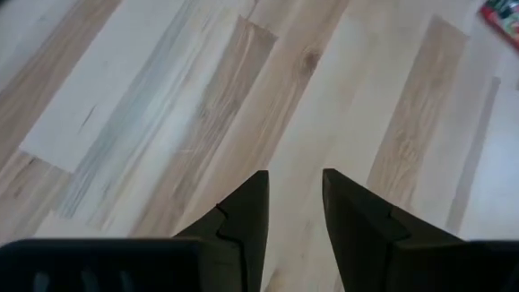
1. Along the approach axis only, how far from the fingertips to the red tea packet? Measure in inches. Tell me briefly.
Still 10.0 inches.
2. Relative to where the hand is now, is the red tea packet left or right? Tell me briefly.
Hmm, right.
